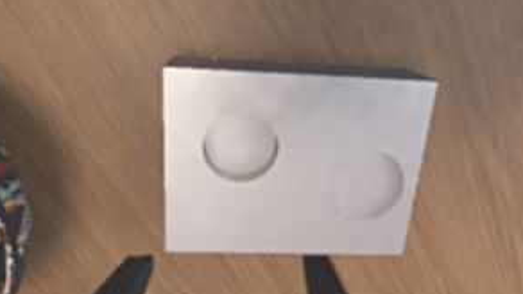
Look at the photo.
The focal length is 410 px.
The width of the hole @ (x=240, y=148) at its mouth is 4.0cm.
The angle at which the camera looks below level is 69°.
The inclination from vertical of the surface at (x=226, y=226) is 90°.
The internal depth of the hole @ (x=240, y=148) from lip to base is 1.1cm.
